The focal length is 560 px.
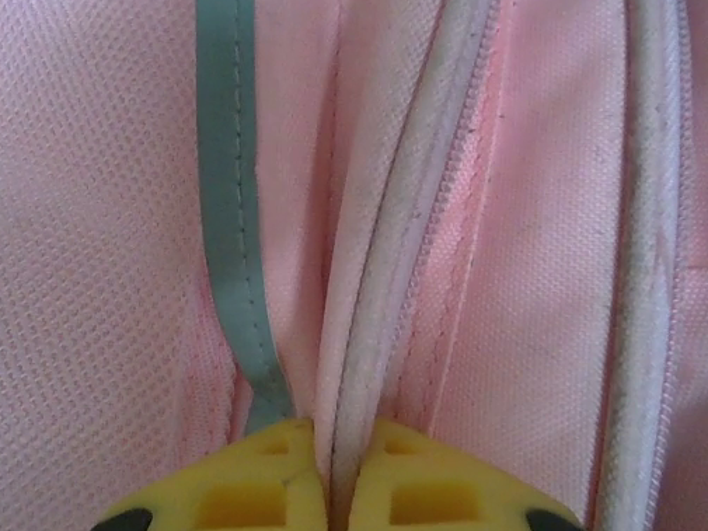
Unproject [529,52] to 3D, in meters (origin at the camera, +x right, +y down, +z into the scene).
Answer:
(0.035, -0.043, 0.112)

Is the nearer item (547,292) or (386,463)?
(386,463)

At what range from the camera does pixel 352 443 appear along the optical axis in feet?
0.26

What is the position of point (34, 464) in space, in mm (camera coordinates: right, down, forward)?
(-55, 34, 92)

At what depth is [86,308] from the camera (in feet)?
0.32

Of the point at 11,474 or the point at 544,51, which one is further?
the point at 544,51

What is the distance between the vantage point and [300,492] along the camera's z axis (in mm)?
69

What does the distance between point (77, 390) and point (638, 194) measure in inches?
4.23

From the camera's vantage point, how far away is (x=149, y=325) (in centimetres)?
9.9

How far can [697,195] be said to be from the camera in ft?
0.38

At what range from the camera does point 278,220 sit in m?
0.10

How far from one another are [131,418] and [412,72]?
76 mm

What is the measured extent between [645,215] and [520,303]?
0.03 meters

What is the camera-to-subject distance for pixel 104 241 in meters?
0.10

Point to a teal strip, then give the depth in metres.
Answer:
(226,119), 0.097 metres

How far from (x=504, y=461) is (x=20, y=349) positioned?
8.6cm

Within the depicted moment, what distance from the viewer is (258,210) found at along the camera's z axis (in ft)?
0.32
